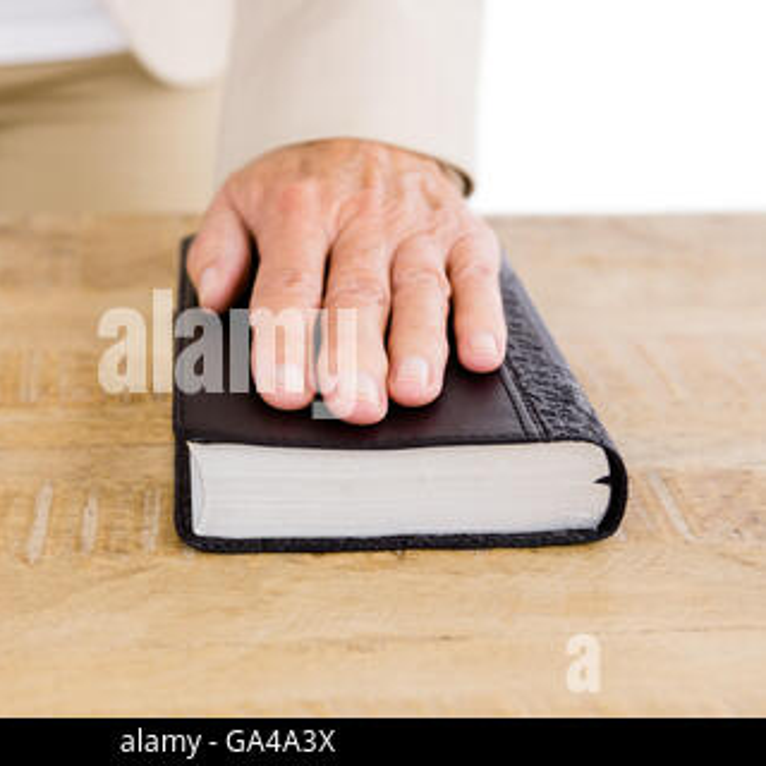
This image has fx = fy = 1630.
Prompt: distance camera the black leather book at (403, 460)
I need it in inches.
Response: 20.9 inches.

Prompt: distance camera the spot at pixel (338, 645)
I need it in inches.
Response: 20.0 inches.

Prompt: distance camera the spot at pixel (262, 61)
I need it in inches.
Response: 29.4 inches.

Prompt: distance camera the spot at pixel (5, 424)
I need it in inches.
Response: 24.0 inches.

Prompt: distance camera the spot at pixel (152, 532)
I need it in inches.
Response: 21.7 inches.

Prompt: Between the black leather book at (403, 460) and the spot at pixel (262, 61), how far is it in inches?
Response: 11.0 inches.

